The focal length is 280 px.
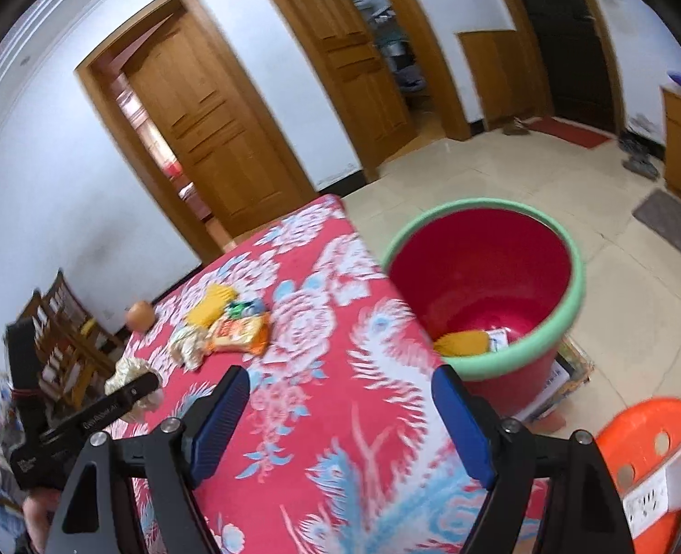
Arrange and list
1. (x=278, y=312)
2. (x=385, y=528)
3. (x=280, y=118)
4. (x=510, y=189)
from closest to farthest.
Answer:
(x=385, y=528), (x=278, y=312), (x=510, y=189), (x=280, y=118)

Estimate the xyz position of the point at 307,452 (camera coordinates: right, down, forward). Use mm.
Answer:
(-24, 128, 177)

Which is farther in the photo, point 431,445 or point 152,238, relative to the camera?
point 152,238

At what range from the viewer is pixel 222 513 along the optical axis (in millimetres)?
152

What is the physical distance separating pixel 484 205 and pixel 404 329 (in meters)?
0.22

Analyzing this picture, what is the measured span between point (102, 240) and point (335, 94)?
1976 millimetres

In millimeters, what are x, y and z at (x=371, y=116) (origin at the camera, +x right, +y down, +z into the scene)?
(254, -1308, 2015)

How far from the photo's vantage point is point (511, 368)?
0.18m

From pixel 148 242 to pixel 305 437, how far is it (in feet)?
6.86

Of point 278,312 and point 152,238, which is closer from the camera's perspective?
point 278,312

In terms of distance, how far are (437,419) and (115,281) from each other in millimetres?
2482

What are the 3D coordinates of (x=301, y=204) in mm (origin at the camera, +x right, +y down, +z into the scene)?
(-296, -562, 2104)

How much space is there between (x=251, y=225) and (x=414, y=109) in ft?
8.90

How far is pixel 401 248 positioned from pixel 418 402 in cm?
22.9

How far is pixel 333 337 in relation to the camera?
0.26 meters

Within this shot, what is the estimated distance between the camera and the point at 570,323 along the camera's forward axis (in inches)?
6.71

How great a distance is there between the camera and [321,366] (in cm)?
23.5

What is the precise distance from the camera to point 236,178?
2001mm

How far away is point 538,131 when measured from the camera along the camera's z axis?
1601 millimetres

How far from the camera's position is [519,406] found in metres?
0.32

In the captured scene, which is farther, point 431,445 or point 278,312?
point 278,312

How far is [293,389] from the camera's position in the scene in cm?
22.8

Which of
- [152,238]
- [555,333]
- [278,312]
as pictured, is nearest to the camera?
[555,333]
